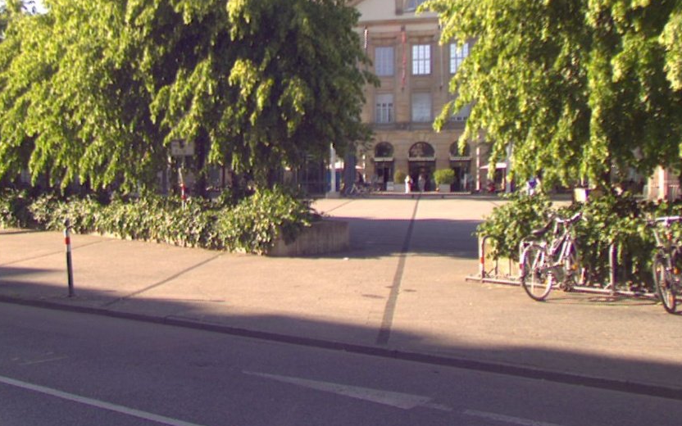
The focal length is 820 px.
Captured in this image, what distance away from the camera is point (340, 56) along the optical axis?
18.5m

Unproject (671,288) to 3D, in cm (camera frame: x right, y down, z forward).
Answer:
(367, 83, 1031)

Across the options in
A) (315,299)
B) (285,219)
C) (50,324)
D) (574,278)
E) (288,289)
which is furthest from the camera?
(285,219)

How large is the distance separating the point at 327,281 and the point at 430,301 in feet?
9.05

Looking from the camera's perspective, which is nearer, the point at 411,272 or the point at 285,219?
the point at 411,272

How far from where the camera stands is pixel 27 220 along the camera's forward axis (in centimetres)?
2488

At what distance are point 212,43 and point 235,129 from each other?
195 centimetres

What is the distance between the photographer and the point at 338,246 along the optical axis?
57.2 ft

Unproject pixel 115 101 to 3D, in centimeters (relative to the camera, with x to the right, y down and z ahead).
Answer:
(-530, -257, 1866)

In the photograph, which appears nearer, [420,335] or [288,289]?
[420,335]

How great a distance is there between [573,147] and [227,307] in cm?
501

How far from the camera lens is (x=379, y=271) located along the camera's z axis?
52.3ft

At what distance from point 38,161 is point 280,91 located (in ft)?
30.5

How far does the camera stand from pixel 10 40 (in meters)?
23.5

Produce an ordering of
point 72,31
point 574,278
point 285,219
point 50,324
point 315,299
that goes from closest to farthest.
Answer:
point 50,324 < point 574,278 < point 315,299 < point 285,219 < point 72,31

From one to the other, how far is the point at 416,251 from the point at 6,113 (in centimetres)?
1342

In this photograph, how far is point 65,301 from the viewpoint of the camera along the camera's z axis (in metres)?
12.1

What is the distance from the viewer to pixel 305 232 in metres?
16.6

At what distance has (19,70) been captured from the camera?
73.8 feet

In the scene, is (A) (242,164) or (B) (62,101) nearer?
(A) (242,164)

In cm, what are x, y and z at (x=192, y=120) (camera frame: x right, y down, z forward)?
(-309, -189, 1678)

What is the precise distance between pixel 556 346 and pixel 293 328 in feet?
9.36

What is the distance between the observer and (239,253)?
16.3 m
